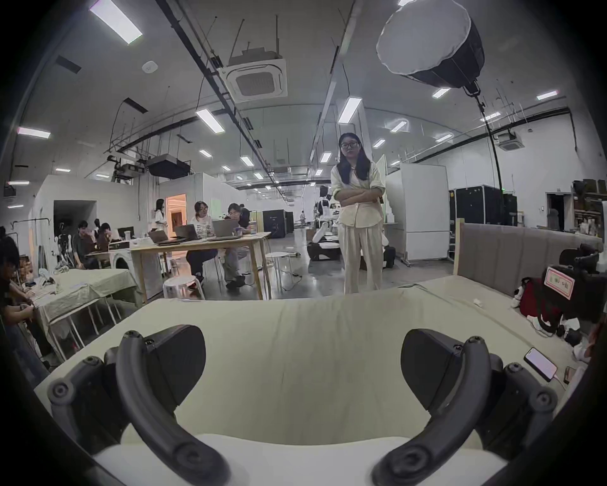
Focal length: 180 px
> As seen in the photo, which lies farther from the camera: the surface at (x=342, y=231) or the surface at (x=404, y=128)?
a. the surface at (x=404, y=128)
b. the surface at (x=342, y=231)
a
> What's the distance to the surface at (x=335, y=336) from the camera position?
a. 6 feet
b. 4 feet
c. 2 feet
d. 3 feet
c
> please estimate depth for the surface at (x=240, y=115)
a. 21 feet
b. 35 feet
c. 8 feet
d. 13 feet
d
